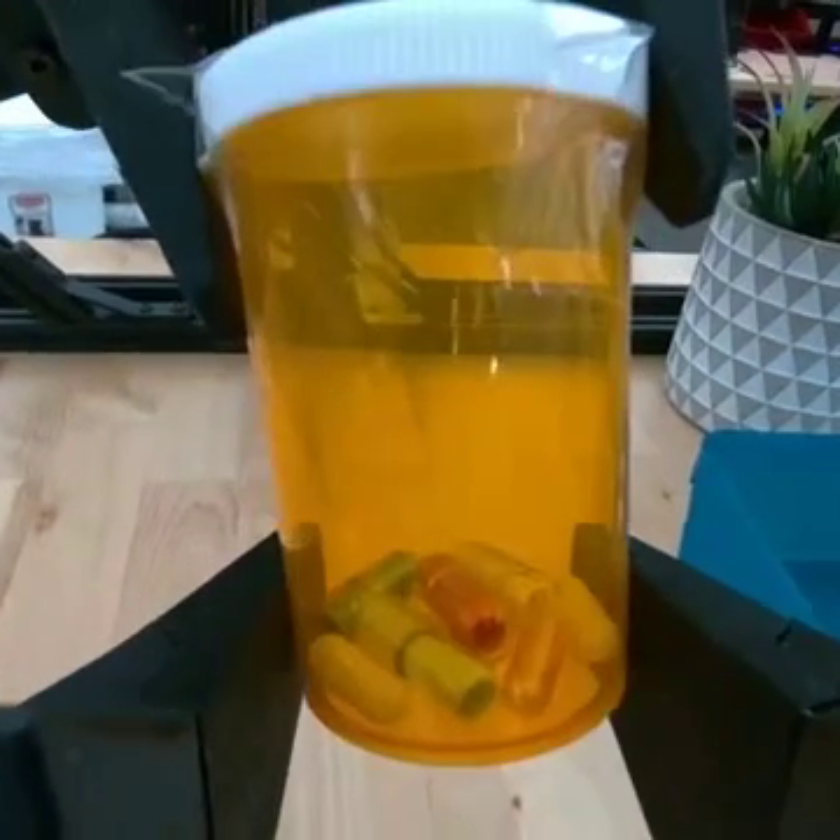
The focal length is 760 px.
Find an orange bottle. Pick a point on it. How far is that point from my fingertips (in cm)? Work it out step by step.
Where the fingertips would meet: pixel (439, 553), depth ≈ 10.9 cm
Orange bottle: pixel (421, 372), depth ≈ 7.0 cm
Forward = object depth − fingertip depth = 7.0 − 10.9 = -3.9 cm
Right of the fingertips ≈ -0.6 cm
Down from the fingertips ≈ -2.3 cm
Distance = √(forward² + right² + down²) = √((-3.9)² + (-0.6)² + (-2.3)²) = 4.6 cm
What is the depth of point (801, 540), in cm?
35.1
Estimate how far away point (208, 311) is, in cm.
7.8
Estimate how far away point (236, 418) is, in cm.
42.5
